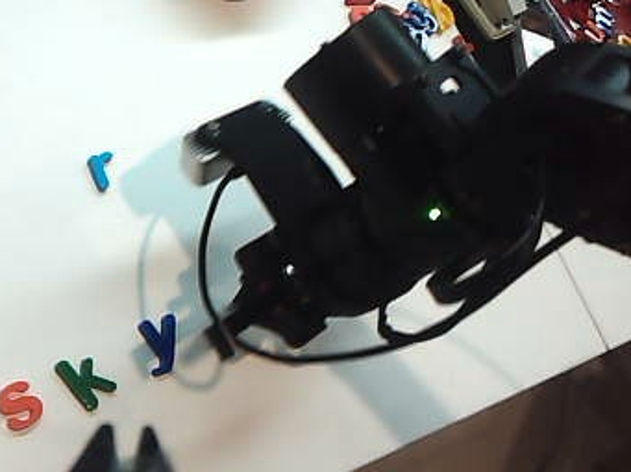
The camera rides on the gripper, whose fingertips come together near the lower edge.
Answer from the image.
| the red letter at x=24, y=409 distance from fingertips (meters) | 0.372 |
